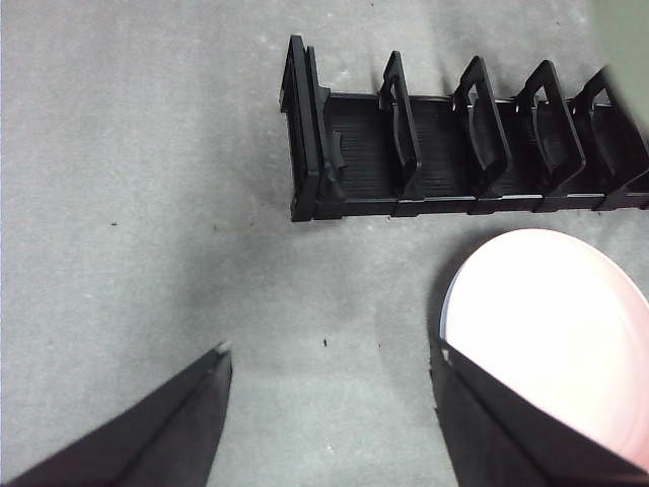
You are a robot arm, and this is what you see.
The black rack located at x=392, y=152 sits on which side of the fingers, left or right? right
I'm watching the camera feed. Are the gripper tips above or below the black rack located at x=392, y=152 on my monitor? below
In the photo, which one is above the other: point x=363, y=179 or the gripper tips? point x=363, y=179
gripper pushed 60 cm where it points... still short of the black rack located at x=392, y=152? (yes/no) no
